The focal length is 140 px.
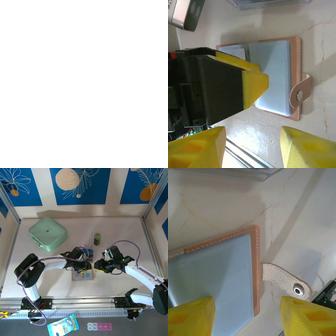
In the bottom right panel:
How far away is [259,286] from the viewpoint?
0.136m

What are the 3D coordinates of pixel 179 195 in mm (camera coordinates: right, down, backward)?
(-37, -29, -68)

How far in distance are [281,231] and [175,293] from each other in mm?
107

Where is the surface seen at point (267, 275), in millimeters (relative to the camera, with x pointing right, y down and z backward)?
(16, 24, -137)

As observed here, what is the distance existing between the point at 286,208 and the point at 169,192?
100mm

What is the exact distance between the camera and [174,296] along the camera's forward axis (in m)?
0.075

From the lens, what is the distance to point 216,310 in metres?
0.102

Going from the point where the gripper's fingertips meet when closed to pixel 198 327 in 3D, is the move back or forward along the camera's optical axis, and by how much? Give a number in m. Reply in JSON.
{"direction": "back", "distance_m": 0.030}

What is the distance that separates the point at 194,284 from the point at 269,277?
7.6 centimetres

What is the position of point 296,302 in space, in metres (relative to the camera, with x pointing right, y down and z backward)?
(0.026, 0.030, -0.082)

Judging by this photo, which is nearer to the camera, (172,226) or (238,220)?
(172,226)

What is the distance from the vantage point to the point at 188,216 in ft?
0.243

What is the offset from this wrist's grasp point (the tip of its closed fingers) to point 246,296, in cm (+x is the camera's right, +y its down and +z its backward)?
(-0.2, 0.5, -2.9)

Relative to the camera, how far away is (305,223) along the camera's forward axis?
167 mm

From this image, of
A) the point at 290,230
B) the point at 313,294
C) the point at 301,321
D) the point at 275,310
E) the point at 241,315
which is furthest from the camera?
the point at 313,294

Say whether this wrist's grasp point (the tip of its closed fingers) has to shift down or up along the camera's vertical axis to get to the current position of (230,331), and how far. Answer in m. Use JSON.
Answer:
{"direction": "down", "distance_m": 0.038}

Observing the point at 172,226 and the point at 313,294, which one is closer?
the point at 172,226

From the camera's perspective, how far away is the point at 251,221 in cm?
10.7

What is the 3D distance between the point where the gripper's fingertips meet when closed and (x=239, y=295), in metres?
0.022

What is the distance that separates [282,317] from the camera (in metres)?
0.090

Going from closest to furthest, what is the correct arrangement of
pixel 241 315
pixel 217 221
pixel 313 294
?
pixel 217 221 < pixel 241 315 < pixel 313 294

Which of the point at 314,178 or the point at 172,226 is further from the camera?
the point at 314,178

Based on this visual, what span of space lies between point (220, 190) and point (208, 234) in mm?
28

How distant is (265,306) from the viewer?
0.176 metres

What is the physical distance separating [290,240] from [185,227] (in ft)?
0.378

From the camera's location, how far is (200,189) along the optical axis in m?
0.073
